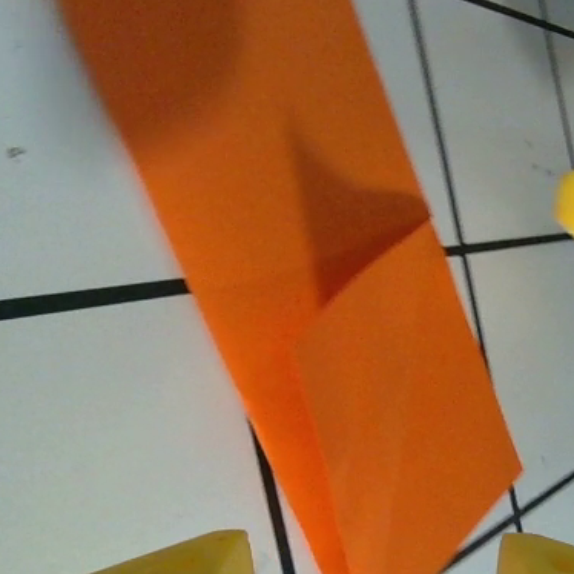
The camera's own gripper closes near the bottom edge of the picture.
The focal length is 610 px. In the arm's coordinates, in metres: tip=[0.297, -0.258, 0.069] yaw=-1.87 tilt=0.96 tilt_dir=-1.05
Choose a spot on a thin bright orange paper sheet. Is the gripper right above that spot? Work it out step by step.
Thin bright orange paper sheet: at (235, 77)
Going straight down, the gripper lands at: (182, 527)
Offset right in the picture ≈ 0.007 m
Offset up in the picture ≈ 0.114 m
Picture right, in the arm's axes = (cos(yaw), sin(yaw)) = (cos(-1.87), sin(-1.87)) = (-0.295, -0.956)
Picture up, in the arm's axes = (-sin(yaw), cos(yaw)) = (0.956, -0.295)
Move = offset right × picture right + offset up × picture up = 0.007 × (-0.295, -0.956) + 0.114 × (0.956, -0.295) = (0.107, -0.040) m
New position = tip + move = (0.297, -0.258) + (0.107, -0.040) = (0.404, -0.298) m
Distance to move = √(0.107² + (-0.040)²) = 0.114 m
Lined up (within 0.02 m)? 0.114 ≥ 0.02, so no
